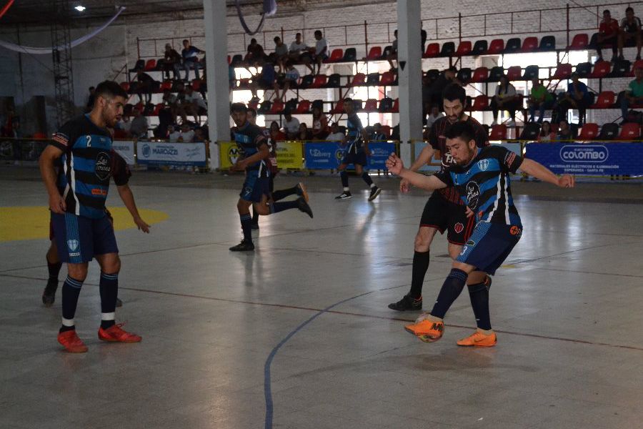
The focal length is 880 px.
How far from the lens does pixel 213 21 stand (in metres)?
27.8

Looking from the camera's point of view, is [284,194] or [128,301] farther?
[284,194]

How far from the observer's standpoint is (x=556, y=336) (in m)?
6.81

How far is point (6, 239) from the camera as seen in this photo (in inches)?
517

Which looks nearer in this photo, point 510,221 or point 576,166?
point 510,221

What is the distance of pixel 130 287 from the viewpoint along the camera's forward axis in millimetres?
9266

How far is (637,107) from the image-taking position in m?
23.4

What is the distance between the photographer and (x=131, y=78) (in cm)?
3934

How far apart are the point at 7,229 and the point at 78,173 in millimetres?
8394

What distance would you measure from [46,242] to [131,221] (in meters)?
2.66

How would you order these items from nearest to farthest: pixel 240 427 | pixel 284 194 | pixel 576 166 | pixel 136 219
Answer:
pixel 240 427
pixel 136 219
pixel 284 194
pixel 576 166

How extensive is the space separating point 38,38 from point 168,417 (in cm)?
3973

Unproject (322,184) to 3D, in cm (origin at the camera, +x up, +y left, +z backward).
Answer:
(79, -3, -2283)

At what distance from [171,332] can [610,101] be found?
2044cm

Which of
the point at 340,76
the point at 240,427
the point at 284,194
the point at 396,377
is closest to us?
the point at 240,427

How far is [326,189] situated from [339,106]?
951 centimetres

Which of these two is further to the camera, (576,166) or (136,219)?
(576,166)

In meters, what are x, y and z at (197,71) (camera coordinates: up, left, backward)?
(5.56, 4.84, -34.19)

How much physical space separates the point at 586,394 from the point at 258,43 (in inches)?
1283

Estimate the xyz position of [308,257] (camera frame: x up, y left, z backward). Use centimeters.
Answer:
(-54, 17, -1109)

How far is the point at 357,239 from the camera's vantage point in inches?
495

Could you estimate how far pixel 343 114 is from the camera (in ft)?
104

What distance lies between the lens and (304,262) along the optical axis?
1071cm
